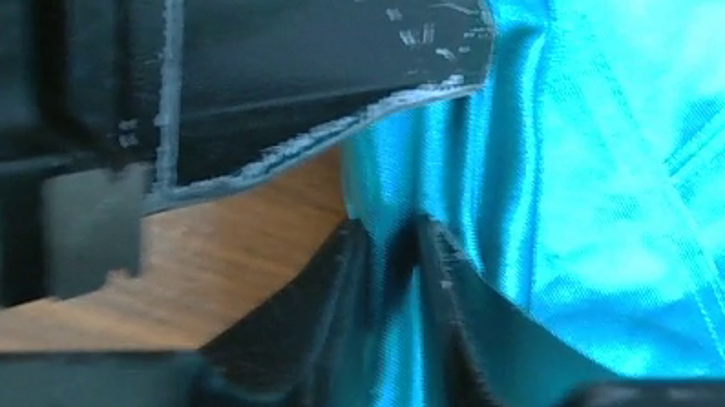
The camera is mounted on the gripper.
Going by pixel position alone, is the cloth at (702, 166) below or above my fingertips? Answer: Above
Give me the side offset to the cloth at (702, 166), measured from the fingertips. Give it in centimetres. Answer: Right 6.9 centimetres
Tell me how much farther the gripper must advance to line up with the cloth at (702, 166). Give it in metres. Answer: 0.017 metres
